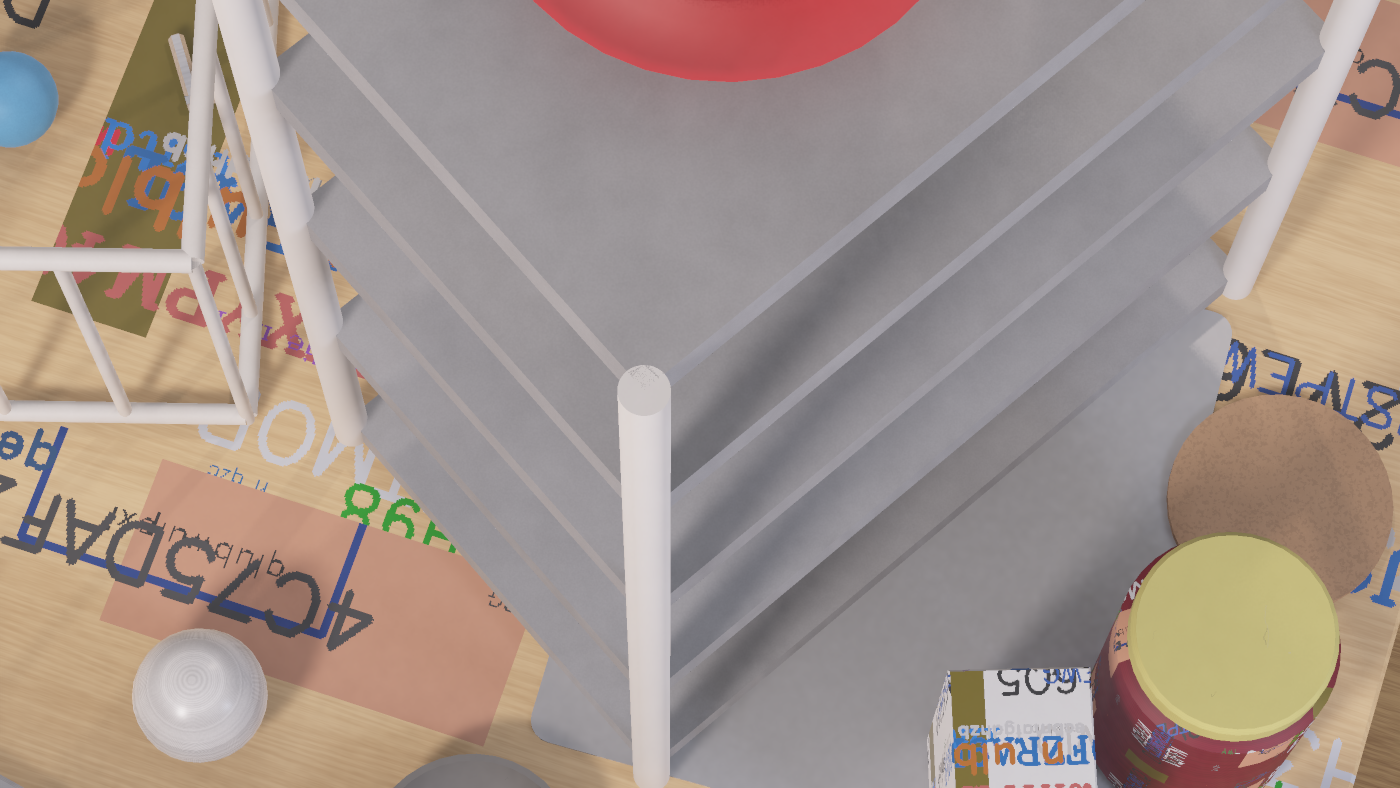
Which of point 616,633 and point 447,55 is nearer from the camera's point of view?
point 447,55

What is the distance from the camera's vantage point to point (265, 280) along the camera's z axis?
5.557 ft

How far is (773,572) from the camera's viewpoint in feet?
4.927

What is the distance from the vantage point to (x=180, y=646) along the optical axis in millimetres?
1590

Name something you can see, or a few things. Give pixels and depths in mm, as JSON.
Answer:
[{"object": "coaster", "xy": [1286, 485], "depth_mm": 1663}]

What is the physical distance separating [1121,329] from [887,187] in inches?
21.83

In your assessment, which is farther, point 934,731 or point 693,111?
point 934,731

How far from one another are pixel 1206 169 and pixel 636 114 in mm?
473

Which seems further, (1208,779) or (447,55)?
(1208,779)

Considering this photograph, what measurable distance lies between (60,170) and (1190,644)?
0.564 metres

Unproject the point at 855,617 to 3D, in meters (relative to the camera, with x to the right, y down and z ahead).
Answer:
(0.067, 0.097, 1.648)

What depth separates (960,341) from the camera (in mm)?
1394

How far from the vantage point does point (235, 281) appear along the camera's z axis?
1.632m

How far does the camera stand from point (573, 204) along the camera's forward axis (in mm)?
1131

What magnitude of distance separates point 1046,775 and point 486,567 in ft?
0.914

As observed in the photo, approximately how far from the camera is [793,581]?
1.512 m

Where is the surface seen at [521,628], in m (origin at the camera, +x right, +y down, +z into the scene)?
(-0.077, 0.102, 1.646)

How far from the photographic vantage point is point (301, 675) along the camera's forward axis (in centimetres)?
163.9
